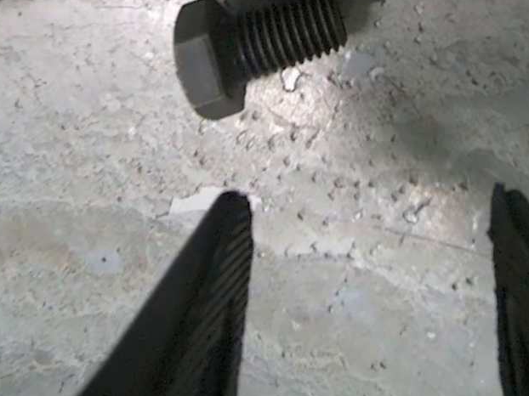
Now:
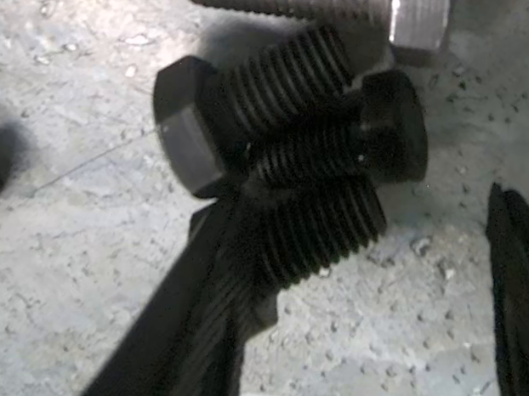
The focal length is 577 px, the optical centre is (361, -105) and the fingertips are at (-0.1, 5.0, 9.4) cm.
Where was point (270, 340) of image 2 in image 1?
[237, 141]
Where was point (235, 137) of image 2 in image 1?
out of view
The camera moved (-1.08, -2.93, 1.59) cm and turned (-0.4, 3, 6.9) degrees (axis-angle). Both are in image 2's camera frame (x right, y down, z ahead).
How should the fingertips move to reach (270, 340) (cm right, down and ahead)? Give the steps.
In image 1: (237, 141)
Lens distortion: small
Without the rotation = (237, 141) rotated by (0.4, -3, -6.9) degrees = (236, 154)
Parallax in y = 154 - 340 = -186 px
Pixels from centre = 154 - (-105) = 259 px
Depth = (focal length * move down - pixels from centre * move ahead) / parallax = (577 * (-2.93) - 259 * 1.59) / (-186) = (-1690.61 - 411.81) / (-186) = -2102.42 / (-186) = 11.3 cm
Right of the camera ~ -1.8 cm
Down from the camera ~ 8.2 cm
From the fingertips = (right, down, depth) - fingertips = (-1.8, 8.2, 11.3) - (-0.1, 5.0, 9.4) = (-1.7, 3.2, 1.9) cm
Between the fingers? no
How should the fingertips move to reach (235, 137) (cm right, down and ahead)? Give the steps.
In image 1: out of view, so can't triangulate
Depth by eye ~ 10.1 cm
Right of the camera ~ -2.2 cm
Down from the camera ~ 4.0 cm
From the fingertips = (right, down, depth) - fingertips = (-2.2, 4.0, 10.1) - (-0.1, 5.0, 9.4) = (-2.1, -1.0, 0.7) cm
Between the fingers? maybe
